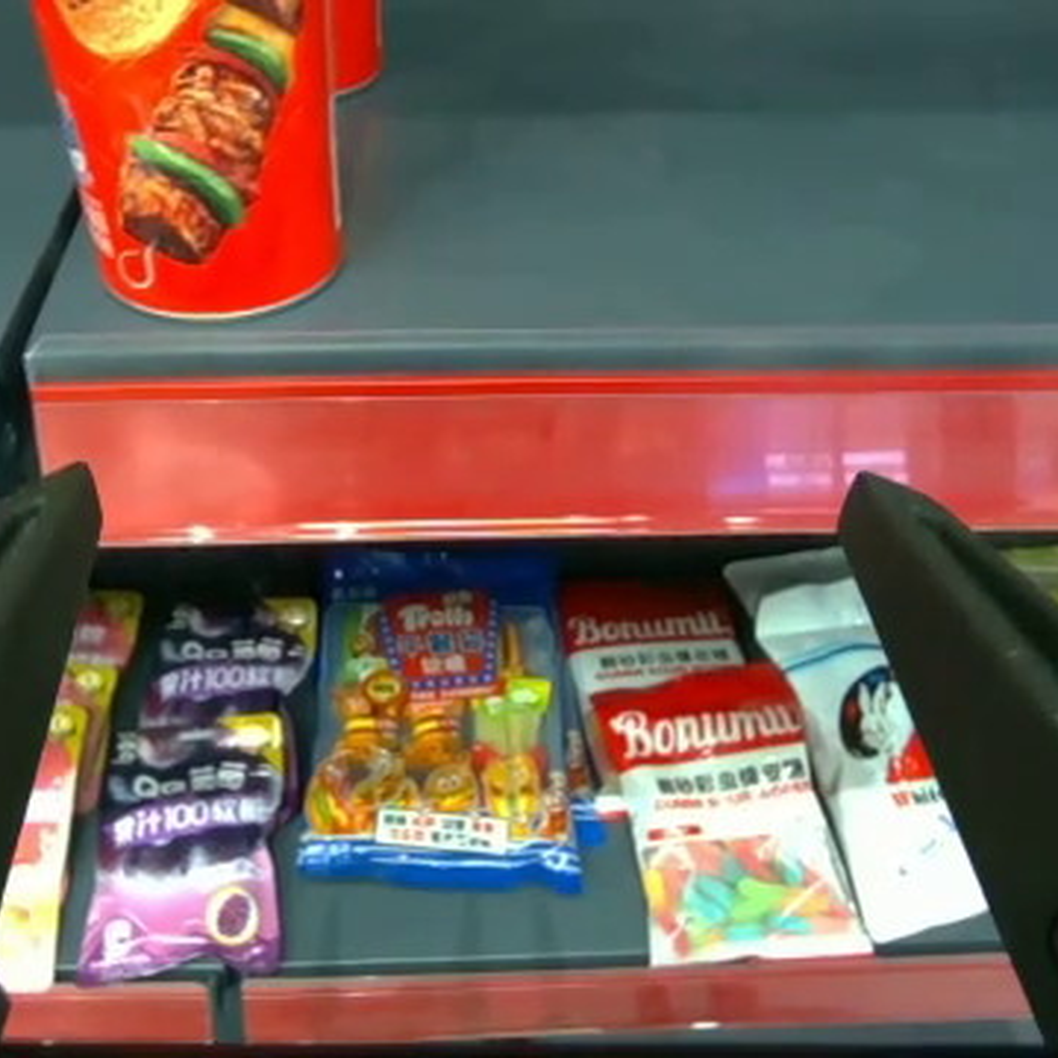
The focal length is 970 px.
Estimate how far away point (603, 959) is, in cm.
53.5
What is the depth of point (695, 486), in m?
0.235
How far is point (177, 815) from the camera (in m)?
0.572
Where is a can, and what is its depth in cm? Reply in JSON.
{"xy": [192, 86], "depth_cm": 20.4}
